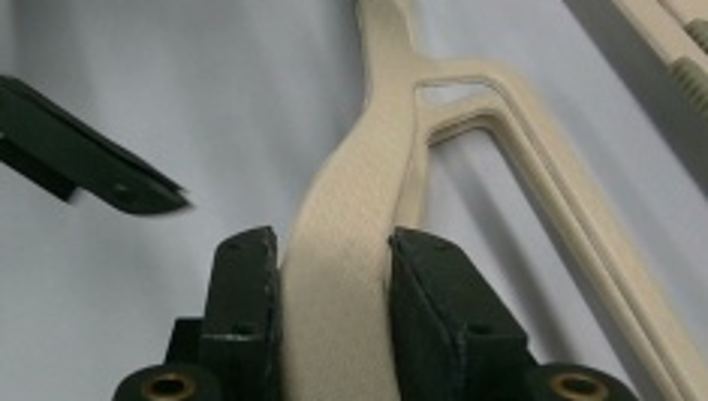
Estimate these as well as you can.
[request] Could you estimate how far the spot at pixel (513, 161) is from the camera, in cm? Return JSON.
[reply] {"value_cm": 18.1}
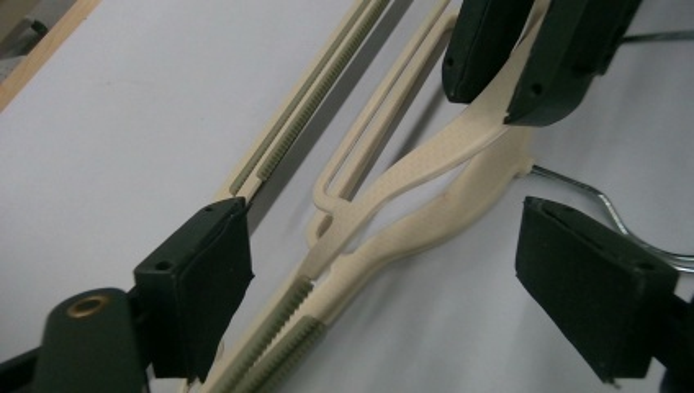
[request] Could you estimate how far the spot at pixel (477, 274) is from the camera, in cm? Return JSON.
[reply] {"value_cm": 14.6}
